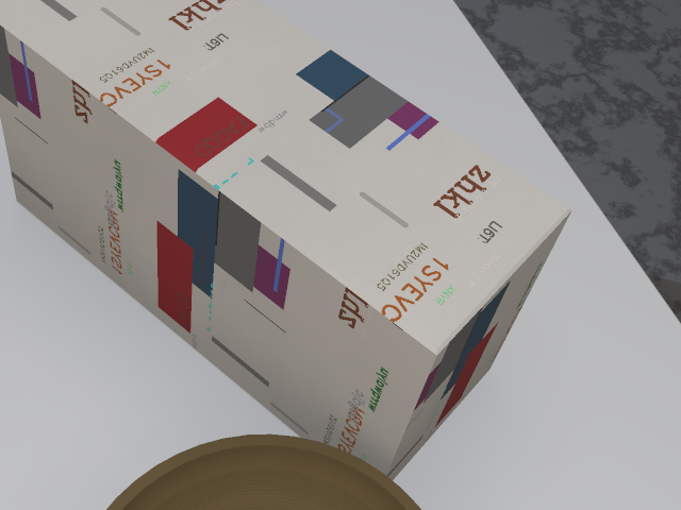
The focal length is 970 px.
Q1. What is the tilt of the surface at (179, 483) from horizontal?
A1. 59°

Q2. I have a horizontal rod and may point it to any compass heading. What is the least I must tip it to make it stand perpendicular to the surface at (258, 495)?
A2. 48°

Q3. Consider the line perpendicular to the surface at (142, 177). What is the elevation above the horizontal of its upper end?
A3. 0°

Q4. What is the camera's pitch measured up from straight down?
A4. 38°

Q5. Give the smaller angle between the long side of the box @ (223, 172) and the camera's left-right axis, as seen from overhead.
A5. 39°

